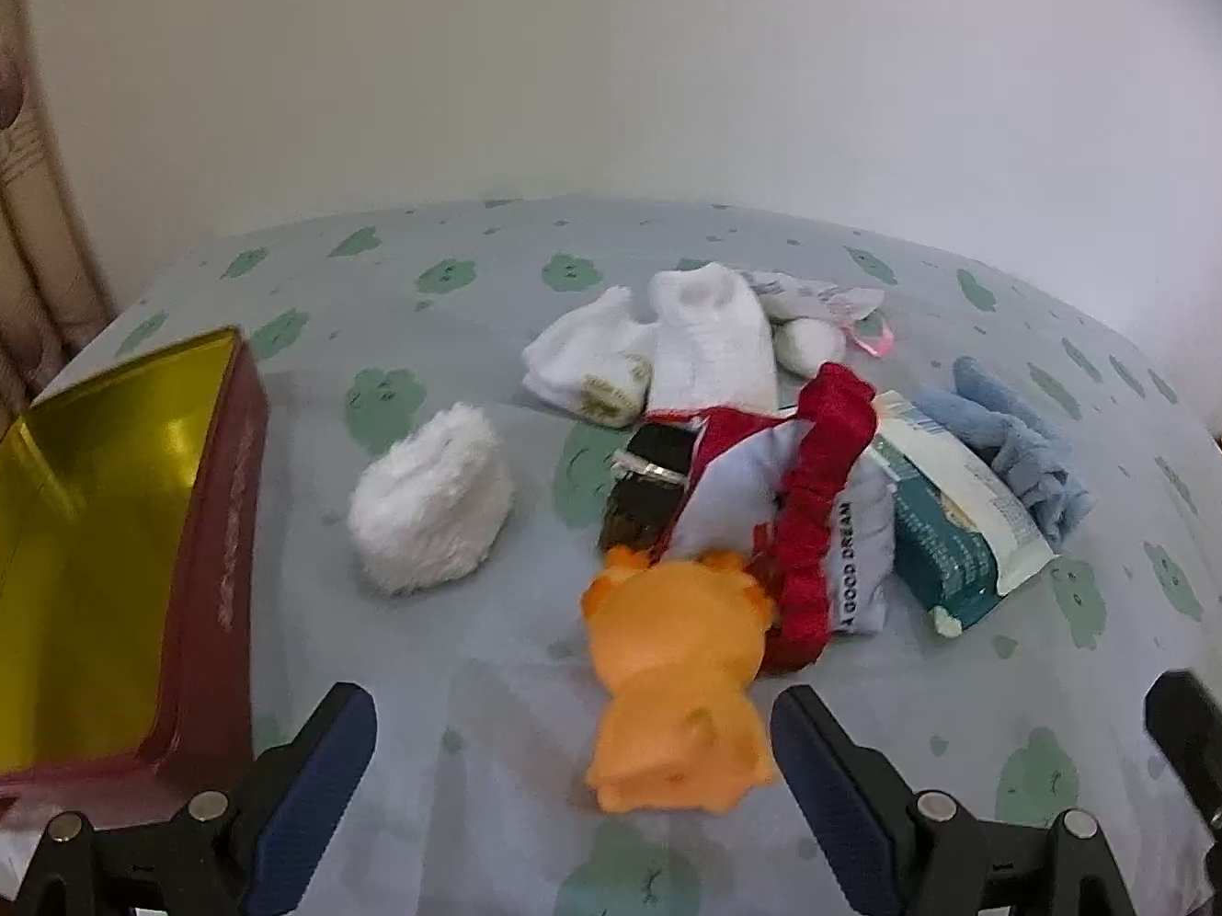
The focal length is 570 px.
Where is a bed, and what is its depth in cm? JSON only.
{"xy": [490, 658], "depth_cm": 19.1}
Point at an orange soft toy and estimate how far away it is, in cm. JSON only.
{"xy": [674, 685], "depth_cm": 14.3}
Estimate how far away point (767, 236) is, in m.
0.444
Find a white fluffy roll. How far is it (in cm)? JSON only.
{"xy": [432, 512], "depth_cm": 18.5}
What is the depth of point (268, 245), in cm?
47.2
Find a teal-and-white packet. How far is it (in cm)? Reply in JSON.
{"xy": [950, 520], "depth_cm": 20.8}
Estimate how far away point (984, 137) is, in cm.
32.3
